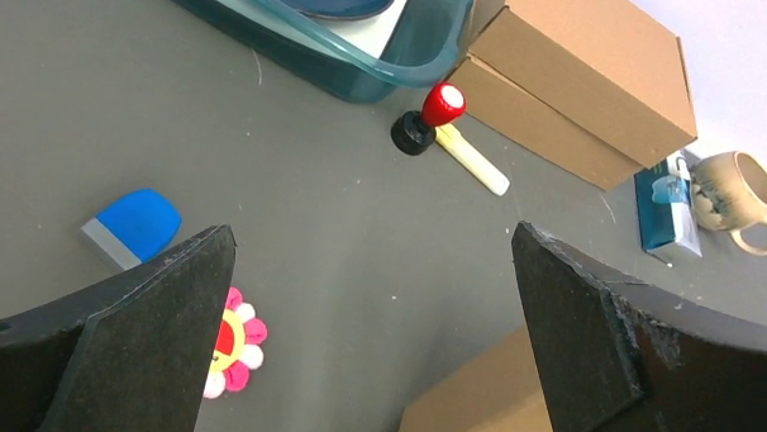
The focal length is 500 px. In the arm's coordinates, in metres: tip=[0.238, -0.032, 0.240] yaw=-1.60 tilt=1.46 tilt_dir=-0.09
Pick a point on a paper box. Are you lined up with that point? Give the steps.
Paper box: at (463, 413)
Spot straight below the gripper: (211, 371)
Offset right in the image ≈ 0.132 m
Offset up in the image ≈ -0.026 m
Image right, in the arm's axes = (cos(yaw), sin(yaw)) = (cos(-1.60), sin(-1.60)) = (-0.029, -1.000)
Image up, in the arm's axes = (-sin(yaw), cos(yaw)) = (1.000, -0.029)
Move = offset right * image right + offset up * image up = 0.132 * (-0.029, -1.000) + (-0.026) * (1.000, -0.029) = (-0.030, -0.131) m
Goal = tip + move = (0.238, -0.032) + (-0.030, -0.131) = (0.208, -0.163) m
Length of the move = sqrt((-0.030)^2 + (-0.131)^2) = 0.134 m
Lined up (within 0.02 m)? 0.134 >= 0.02, so no
